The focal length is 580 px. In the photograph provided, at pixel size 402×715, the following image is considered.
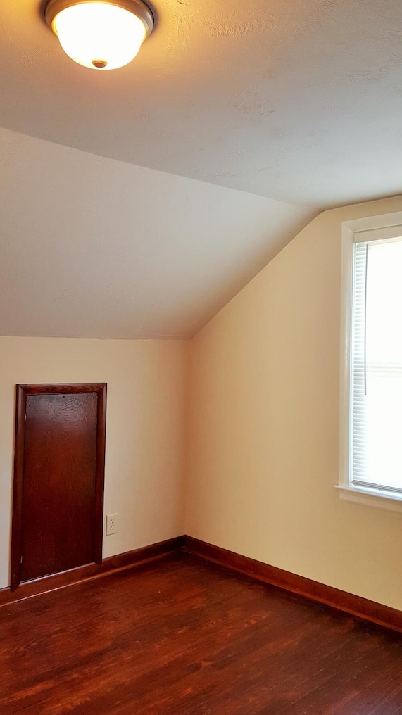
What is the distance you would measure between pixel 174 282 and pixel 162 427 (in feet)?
3.59

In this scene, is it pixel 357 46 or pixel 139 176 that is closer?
pixel 357 46

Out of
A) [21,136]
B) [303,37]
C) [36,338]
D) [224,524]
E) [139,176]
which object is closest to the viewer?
[303,37]

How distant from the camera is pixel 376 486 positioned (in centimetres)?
303

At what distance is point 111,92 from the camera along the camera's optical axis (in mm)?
1819

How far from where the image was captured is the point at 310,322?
132 inches

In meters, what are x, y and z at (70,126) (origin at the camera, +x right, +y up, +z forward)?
(-0.47, 0.84, 2.09)

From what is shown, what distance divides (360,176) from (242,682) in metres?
2.30

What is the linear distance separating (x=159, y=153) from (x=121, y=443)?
196 centimetres

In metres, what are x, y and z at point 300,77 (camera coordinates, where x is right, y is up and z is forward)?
(0.29, 0.82, 1.70)

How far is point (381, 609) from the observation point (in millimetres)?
2979

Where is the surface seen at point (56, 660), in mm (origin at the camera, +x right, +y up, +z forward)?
(-646, -1356, 2567)

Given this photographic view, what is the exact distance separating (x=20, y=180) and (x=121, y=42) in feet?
3.34

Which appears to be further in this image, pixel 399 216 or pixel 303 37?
pixel 399 216

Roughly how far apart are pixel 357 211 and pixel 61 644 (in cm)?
266

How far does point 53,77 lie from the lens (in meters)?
1.73

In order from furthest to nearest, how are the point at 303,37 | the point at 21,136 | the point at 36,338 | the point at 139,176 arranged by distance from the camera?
1. the point at 36,338
2. the point at 139,176
3. the point at 21,136
4. the point at 303,37

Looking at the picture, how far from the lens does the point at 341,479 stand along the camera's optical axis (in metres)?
3.17

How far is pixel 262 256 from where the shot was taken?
11.4ft

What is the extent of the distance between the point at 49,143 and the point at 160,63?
768 mm

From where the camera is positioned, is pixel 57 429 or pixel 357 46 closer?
pixel 357 46

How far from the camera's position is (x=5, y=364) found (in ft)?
10.2

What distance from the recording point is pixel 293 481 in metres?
3.42
